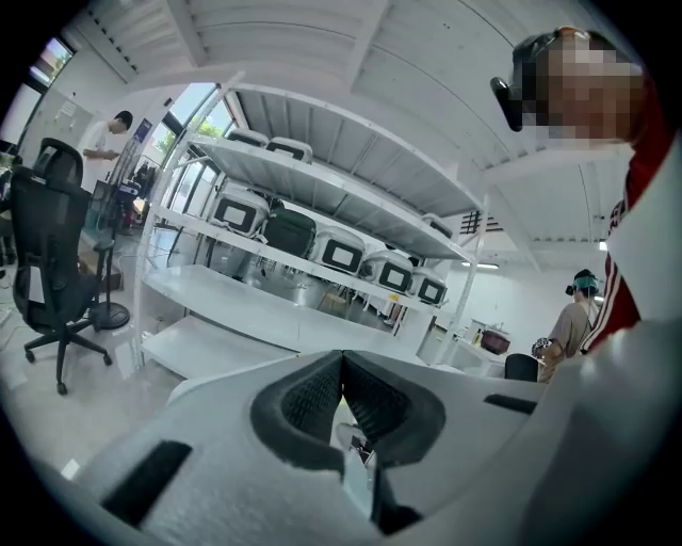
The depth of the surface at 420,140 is 53.1 inches.
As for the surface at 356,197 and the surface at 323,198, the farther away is the surface at 323,198.
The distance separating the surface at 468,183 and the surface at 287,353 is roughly 96.2 inches.
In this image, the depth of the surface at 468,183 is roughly 58.4 inches.
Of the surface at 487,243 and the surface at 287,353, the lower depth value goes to the surface at 287,353.
